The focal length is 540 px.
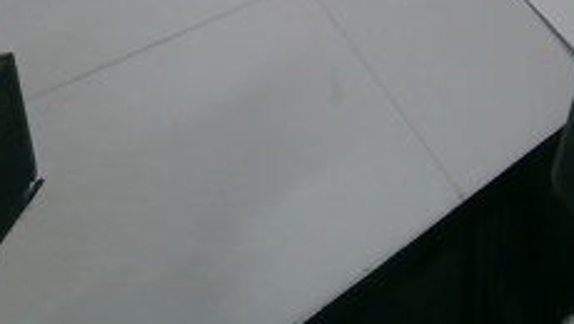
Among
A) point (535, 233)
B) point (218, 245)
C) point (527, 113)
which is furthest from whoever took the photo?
point (535, 233)

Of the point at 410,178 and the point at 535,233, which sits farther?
the point at 535,233

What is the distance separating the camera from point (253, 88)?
197 mm

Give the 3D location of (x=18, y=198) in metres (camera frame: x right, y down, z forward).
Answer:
(-0.043, 0.006, 0.085)

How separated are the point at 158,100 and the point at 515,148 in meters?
0.142

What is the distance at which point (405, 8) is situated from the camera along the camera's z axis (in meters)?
0.232

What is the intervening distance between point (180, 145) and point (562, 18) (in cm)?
19.1

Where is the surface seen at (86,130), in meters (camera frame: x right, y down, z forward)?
(-0.066, -0.010, 0.174)

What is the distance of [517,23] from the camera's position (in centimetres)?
24.8

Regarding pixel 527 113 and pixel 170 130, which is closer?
pixel 170 130

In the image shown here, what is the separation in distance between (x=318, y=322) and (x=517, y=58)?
0.468 feet

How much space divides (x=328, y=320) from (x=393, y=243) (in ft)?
0.133

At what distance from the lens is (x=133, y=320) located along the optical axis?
16.0cm

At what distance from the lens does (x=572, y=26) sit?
0.842ft

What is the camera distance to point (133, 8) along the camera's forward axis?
7.62 inches

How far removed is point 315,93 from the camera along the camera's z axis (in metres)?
0.204

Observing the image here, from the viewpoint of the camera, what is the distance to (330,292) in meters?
0.181

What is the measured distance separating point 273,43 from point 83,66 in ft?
0.232

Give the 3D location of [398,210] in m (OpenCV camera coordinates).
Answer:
(0.039, 0.017, 0.199)

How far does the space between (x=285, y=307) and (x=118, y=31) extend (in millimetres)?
112

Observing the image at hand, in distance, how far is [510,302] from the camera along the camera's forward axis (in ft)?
0.842

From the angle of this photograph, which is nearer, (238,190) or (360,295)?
(238,190)

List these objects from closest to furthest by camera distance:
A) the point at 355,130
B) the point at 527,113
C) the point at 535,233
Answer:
the point at 355,130 < the point at 527,113 < the point at 535,233
